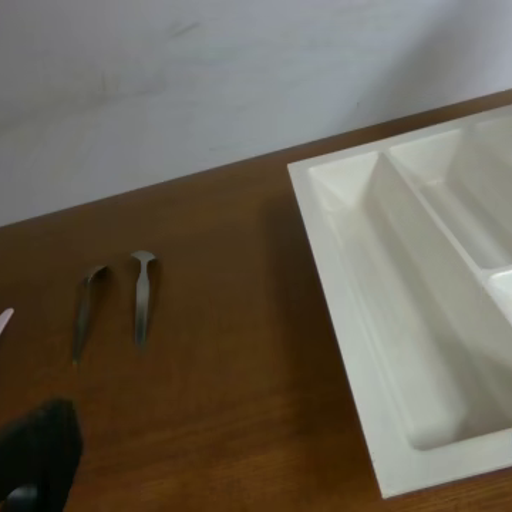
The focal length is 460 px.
Only counting the approach direction, the metal utensil at column 140, row 255 is forward of the fingertip plane by 14.1 in.
Lining my fingers up with the metal utensil at column 140, row 255 takes a sideways move of 6.6 in to the left.
